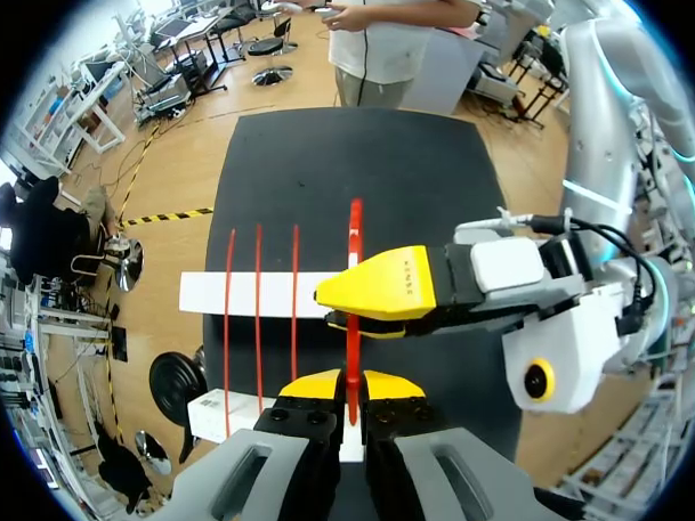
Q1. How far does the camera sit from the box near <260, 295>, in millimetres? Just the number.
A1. 319

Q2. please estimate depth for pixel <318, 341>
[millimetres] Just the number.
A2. 412

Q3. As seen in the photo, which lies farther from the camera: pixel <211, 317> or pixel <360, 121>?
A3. pixel <360, 121>

